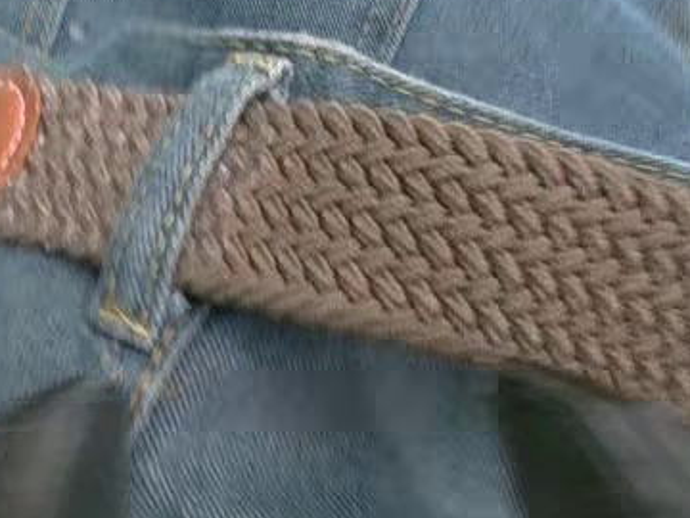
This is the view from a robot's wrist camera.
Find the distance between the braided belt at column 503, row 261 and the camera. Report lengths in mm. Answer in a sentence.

The range from the camera to the braided belt at column 503, row 261 is 106 mm.

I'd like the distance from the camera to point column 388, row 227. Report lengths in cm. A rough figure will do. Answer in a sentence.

The z-distance from the camera to point column 388, row 227 is 11 cm.

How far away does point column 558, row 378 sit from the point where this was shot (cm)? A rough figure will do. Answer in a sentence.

From the viewpoint of this photo, point column 558, row 378 is 10 cm away.

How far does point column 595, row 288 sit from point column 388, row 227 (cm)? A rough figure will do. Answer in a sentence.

The 3D distance between point column 388, row 227 and point column 595, row 288 comes to 3 cm.

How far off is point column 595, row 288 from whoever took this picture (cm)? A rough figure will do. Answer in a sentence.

From the lens, point column 595, row 288 is about 11 cm away.

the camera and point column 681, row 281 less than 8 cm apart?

no

